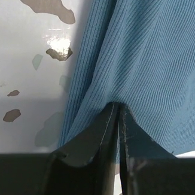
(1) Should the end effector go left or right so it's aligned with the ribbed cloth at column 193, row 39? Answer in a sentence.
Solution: In the photo, the ribbed cloth at column 193, row 39 is found to the right of the gripper.
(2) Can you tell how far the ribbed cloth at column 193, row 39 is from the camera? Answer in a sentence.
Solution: From the lens, the ribbed cloth at column 193, row 39 is about 6.5 in away.
